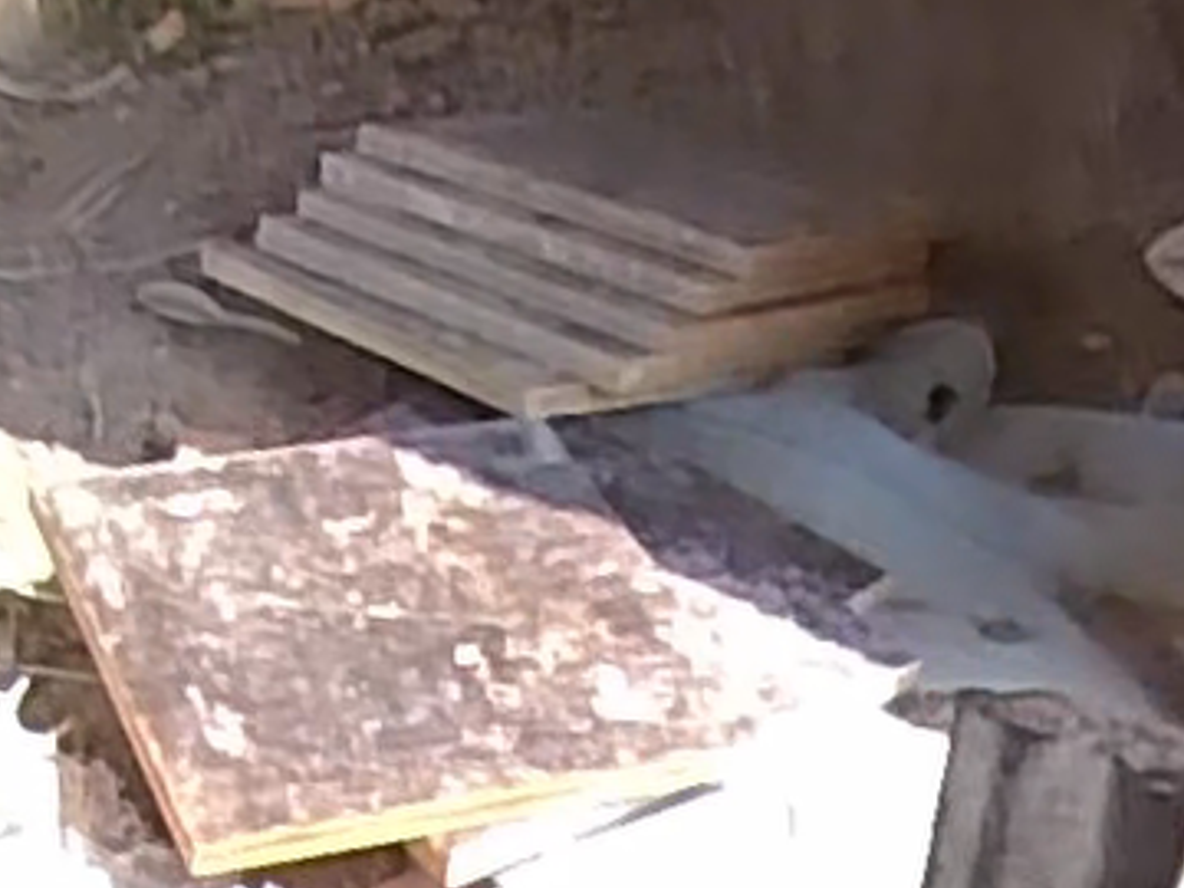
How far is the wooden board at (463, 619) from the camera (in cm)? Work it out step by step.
Opposite edges: (105, 699), (868, 566)
Physical size: about 33.3 cm
Size in the image = sqrt((868 - 105)^2 + (699 - 566)^2) = 775 px
Focal length: about 2220 px
Distance from the camera = focal length * physical size / size in the image = 2220 * 33.3 / 775 = 95.4 cm
